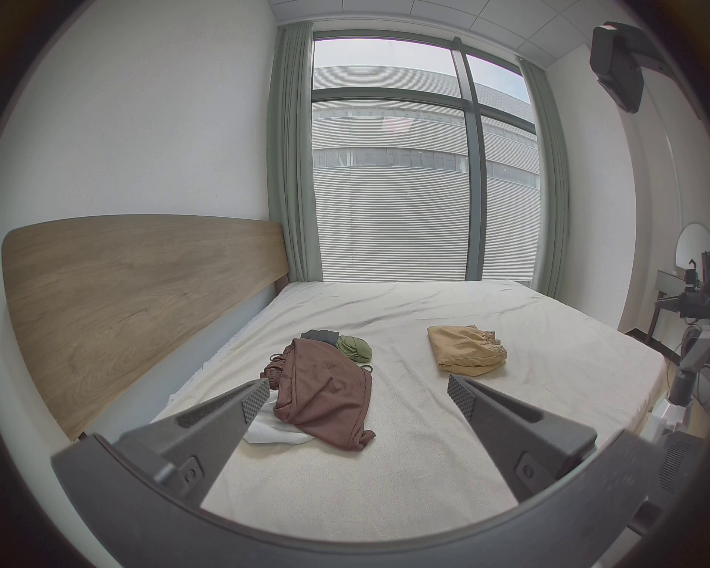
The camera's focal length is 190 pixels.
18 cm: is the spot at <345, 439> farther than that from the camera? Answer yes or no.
yes
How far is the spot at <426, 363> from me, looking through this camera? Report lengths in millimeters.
I'd estimate 554 mm.
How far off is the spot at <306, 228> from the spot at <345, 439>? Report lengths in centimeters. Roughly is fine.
It comes to 132 cm.
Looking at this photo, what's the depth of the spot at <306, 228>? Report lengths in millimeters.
Its depth is about 1366 mm.
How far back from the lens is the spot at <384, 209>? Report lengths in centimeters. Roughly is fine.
I'd say 150 cm.
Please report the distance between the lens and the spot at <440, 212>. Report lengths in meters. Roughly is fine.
Close to 1.51 m.
